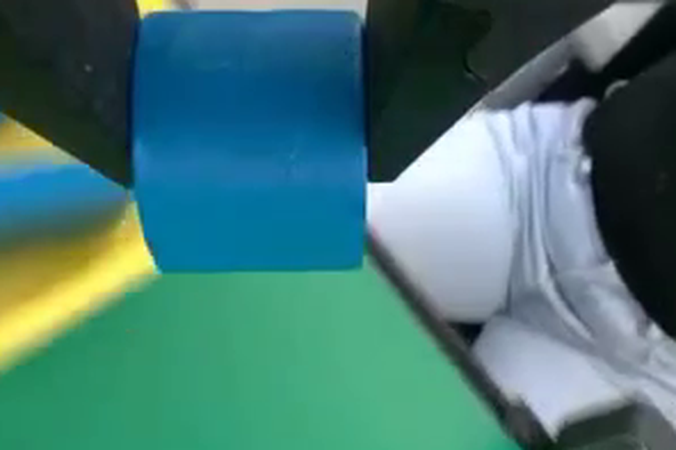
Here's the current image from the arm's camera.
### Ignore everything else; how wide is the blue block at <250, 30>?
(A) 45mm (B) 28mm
(B) 28mm

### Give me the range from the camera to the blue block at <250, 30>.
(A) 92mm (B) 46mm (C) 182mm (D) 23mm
(A) 92mm

